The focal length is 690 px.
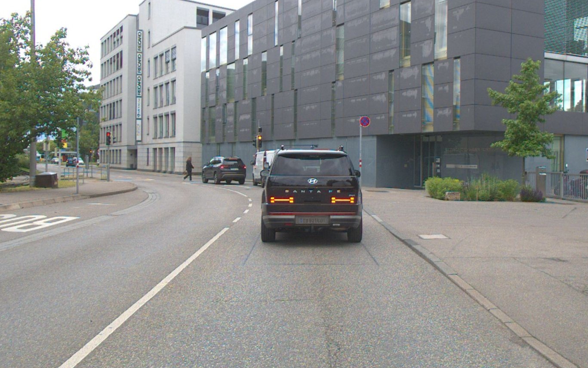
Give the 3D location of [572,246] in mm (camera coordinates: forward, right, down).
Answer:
(11697, 4748, 1017)

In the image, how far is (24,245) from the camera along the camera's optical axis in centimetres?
1322

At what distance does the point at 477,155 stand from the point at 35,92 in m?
20.9

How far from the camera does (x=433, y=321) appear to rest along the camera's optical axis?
672 centimetres

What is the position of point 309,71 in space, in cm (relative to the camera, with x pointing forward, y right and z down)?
(4538, 98, -705)

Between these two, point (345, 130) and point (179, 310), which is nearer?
point (179, 310)

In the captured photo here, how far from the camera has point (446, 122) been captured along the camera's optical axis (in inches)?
1257

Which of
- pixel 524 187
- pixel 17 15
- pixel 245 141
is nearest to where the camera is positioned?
pixel 524 187

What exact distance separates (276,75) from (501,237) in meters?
38.4

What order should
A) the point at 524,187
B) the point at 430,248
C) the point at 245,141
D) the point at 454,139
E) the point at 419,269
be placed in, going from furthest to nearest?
the point at 245,141 → the point at 454,139 → the point at 524,187 → the point at 430,248 → the point at 419,269

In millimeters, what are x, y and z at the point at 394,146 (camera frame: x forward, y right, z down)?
(38264, 5585, -1977)

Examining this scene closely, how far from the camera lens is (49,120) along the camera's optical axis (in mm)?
28131

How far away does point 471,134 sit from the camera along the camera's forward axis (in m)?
35.0

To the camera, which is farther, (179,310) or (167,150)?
(167,150)

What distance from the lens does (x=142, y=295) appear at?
802 cm

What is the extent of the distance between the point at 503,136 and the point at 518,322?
2815 centimetres

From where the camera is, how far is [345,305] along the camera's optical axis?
24.3 ft

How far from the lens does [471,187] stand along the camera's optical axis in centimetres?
2856

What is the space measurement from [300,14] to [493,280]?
40041 millimetres

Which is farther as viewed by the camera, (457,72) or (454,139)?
(454,139)

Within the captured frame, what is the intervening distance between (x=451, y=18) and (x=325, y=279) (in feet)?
82.2

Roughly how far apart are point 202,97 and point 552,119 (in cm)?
4629

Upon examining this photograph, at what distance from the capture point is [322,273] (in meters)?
9.41
